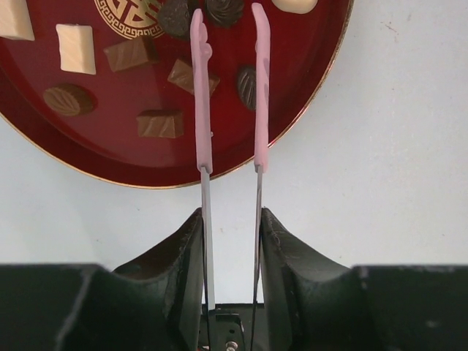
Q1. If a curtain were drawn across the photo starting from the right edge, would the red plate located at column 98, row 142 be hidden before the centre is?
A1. No

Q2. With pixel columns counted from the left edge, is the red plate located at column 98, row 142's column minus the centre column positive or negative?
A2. Negative

